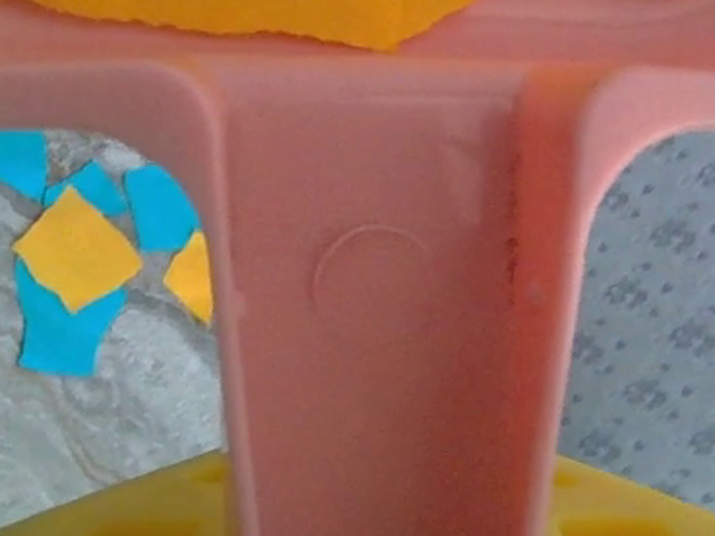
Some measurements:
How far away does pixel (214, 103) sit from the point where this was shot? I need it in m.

0.048 metres

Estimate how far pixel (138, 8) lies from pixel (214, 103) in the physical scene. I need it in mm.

34 millimetres

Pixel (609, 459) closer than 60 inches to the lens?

yes

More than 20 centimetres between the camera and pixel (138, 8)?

no

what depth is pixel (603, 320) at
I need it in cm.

90.2 centimetres

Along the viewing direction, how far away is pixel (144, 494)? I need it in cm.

7.5 centimetres

